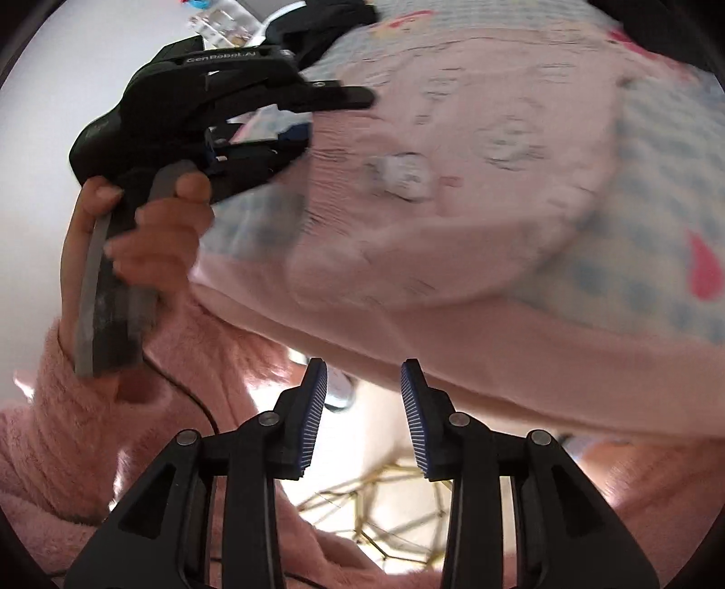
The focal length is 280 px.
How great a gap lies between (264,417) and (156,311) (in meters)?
0.095

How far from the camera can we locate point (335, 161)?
0.153 m

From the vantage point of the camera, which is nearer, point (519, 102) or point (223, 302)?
point (519, 102)

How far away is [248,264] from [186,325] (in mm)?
187

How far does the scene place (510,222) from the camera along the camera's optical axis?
11.8 cm

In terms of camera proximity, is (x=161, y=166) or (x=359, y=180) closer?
(x=161, y=166)

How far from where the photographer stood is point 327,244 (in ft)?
0.524

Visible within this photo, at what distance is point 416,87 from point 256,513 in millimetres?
259

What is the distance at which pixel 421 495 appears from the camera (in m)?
0.498

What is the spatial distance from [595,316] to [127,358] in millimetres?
223

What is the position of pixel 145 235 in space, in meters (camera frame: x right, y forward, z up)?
(-0.101, 0.100, 0.028)

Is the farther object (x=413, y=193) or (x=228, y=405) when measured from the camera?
(x=228, y=405)

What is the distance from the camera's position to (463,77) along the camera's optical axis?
155 millimetres

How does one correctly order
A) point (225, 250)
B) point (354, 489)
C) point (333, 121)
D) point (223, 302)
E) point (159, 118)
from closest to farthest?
point (159, 118) → point (333, 121) → point (225, 250) → point (223, 302) → point (354, 489)

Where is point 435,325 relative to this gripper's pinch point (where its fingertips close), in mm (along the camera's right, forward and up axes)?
(39, 15, 21)

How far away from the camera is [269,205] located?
8.45 inches

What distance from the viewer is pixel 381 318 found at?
165mm

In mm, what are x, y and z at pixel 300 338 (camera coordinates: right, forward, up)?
(-51, 230, -36)

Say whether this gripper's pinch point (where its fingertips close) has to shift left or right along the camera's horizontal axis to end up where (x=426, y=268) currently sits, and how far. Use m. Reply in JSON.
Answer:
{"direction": "right", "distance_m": 0.032}

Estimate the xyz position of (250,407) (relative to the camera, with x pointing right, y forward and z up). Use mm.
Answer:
(-160, 359, -162)

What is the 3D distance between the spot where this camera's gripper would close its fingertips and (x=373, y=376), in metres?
0.079

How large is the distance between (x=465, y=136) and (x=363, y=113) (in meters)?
0.065

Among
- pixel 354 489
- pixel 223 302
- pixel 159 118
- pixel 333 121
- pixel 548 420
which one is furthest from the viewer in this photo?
pixel 354 489

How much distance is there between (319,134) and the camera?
14.8cm

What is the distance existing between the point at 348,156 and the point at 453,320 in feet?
0.364

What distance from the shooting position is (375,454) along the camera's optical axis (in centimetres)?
61.3

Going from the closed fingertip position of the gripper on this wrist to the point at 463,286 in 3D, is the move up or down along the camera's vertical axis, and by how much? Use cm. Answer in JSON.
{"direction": "up", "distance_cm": 4.1}
